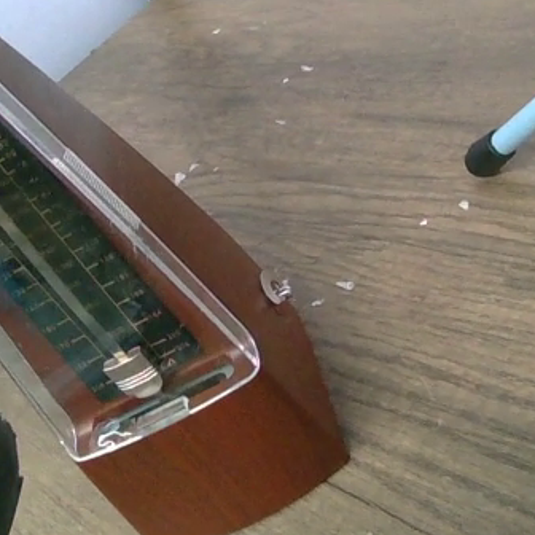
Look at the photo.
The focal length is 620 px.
Need depth of the metronome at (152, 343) from the camera. -> About 204 millimetres
Does the end effector need a leftward or rightward shift to align with the metronome? -> Left
